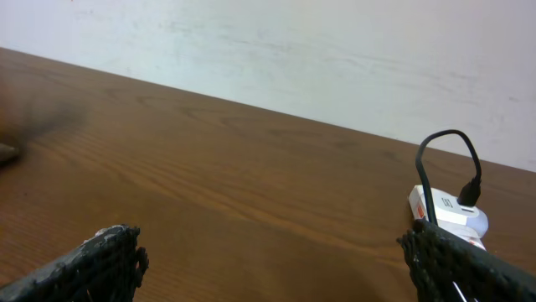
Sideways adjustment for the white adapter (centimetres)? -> 22.4 right
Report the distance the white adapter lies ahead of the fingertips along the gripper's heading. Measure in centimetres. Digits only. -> 17.7
